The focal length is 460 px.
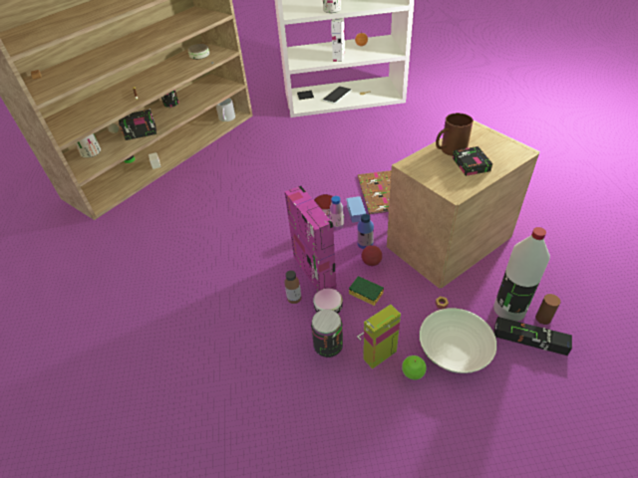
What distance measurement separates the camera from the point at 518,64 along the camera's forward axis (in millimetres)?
2412

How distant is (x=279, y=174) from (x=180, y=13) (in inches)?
31.60

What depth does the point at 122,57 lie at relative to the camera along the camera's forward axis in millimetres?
1623

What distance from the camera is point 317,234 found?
1217mm

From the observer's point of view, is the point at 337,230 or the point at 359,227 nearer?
the point at 359,227

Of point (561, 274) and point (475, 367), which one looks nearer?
point (475, 367)

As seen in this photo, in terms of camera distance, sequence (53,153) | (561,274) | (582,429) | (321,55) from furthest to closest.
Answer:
(321,55)
(53,153)
(561,274)
(582,429)

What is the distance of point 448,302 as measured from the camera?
1.332m

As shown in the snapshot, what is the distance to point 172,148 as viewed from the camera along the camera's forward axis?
6.586ft

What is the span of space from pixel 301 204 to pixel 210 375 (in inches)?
20.62

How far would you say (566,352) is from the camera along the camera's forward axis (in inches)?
47.11

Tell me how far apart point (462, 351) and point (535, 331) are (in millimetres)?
202

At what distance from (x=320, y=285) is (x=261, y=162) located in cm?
75.6

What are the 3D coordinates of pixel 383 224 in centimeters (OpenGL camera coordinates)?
(22.5, 5.1, -160.5)

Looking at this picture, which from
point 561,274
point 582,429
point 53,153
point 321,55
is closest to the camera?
point 582,429

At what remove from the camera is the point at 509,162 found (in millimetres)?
1269

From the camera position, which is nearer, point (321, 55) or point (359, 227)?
point (359, 227)

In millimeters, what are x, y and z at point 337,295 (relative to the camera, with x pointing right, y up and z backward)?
(54, -166, -1351)

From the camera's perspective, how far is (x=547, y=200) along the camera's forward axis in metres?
1.642

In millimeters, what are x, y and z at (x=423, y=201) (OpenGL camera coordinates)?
(285, 102, -1256)

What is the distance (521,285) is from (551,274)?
28.9cm

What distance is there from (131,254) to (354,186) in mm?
843

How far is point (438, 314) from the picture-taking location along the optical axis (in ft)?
4.180
